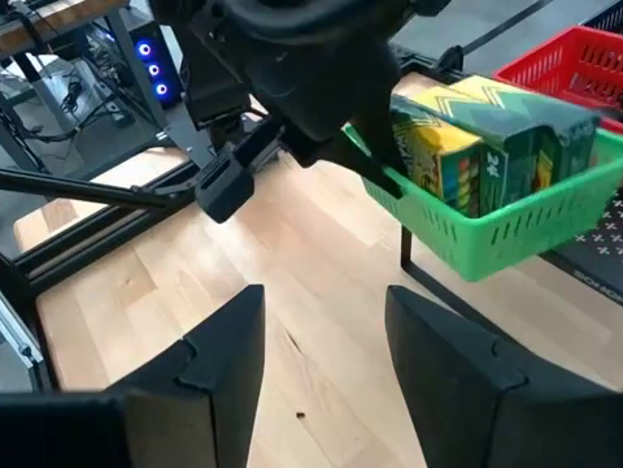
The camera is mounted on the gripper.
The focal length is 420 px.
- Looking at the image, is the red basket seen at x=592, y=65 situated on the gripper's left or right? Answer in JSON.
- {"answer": "right"}
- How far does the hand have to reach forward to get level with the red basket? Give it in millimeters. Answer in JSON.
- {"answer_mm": 305}
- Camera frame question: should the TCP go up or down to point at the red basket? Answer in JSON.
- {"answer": "up"}
